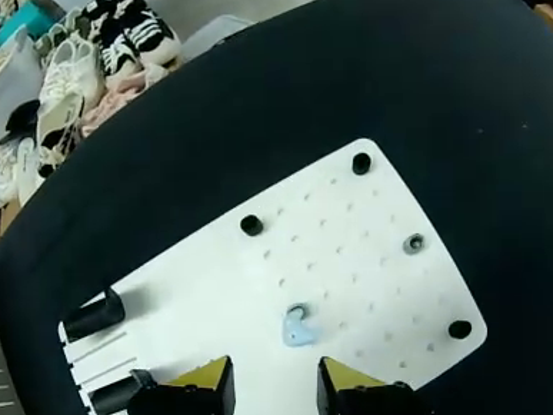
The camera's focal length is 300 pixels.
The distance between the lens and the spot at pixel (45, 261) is twenty-four centimetres.
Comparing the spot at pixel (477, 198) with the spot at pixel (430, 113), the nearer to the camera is the spot at pixel (477, 198).
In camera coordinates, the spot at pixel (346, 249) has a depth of eighteen centimetres.
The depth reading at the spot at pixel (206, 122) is twenty-four centimetres.
